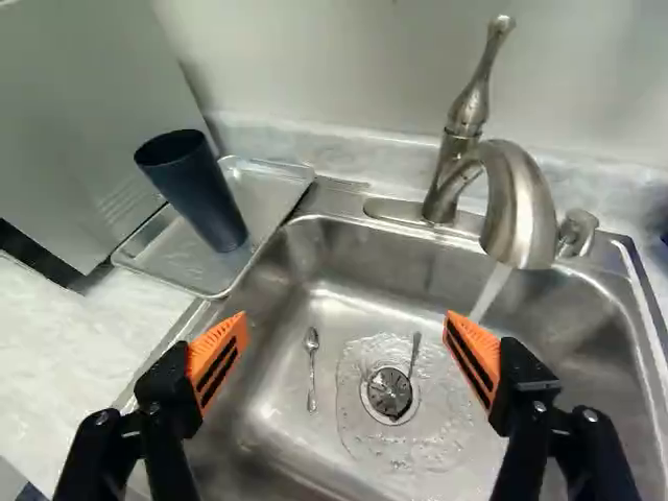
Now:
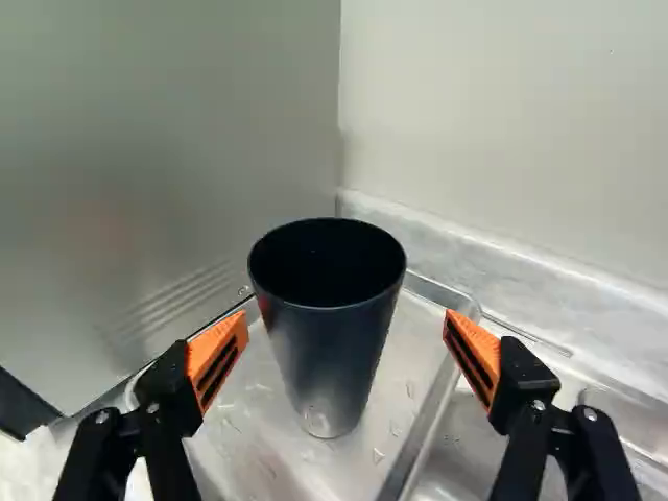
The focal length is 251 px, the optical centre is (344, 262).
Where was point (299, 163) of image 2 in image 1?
[159, 100]
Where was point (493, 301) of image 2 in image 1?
[323, 166]
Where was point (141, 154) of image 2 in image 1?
[61, 122]
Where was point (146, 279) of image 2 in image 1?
[94, 192]
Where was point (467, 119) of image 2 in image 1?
[262, 40]
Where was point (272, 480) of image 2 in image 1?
[203, 268]
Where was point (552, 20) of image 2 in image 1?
out of view
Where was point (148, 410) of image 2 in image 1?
on the gripper
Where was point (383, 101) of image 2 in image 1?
[208, 33]
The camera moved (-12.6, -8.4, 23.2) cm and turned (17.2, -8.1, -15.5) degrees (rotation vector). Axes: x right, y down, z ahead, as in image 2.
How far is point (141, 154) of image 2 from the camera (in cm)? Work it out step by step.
Match in image 1: (61, 122)
Lens distortion: too large to triangulate
Estimated depth ≈ 16.4 cm
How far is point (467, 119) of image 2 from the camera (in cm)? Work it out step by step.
Match in image 1: (262, 40)
Lens distortion: small
With the camera's turn undone = (262, 40) rotated by (-17.2, 8.1, 15.5) degrees = (351, 145)
Shift in x = 351 - 467 = -116 px
Pixels from centre = 351 - 344 = 7 px
Depth = (focal length * move right - pixels from centre * move ahead) / shift = (251 * (-12.6) - 7 * 23.2) / (-116) = (-3162.6 - 162.4) / (-116) = -3325 / (-116) = 28.7 cm
